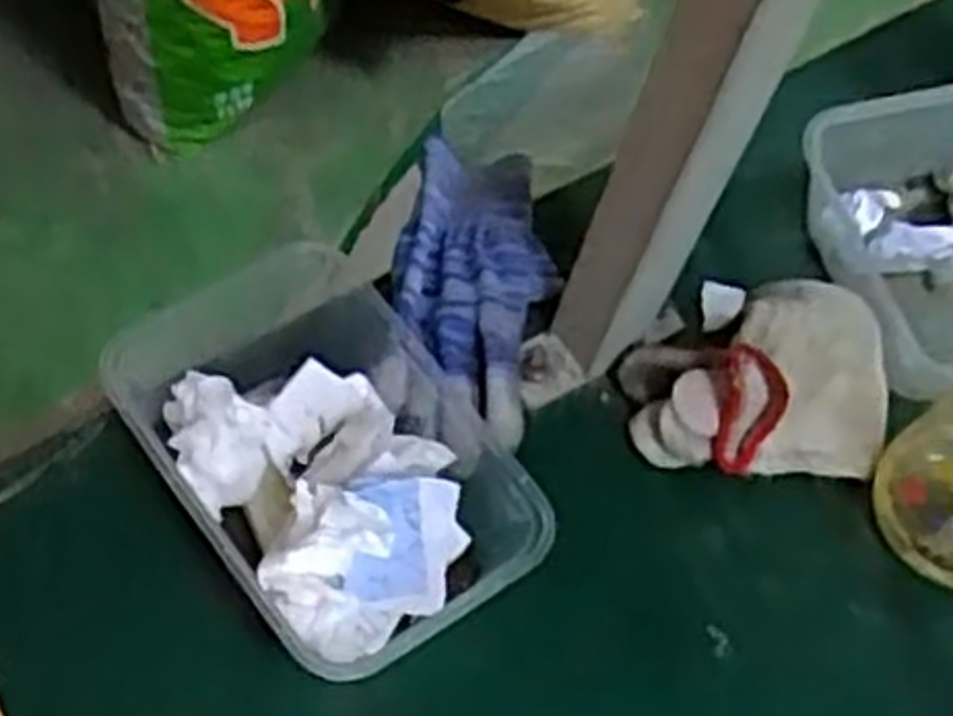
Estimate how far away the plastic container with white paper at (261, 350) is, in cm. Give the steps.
Edges: (205, 285), (449, 628)
Actual size ≈ 16.7 cm
Size in the image = √((449 - 205)² + (628 - 285)²) = 421 px
Focal length ≈ 1320 px
Distance from the camera = focal length × actual size / size in the image = 1320 × 16.7 / 421 = 52.4 cm
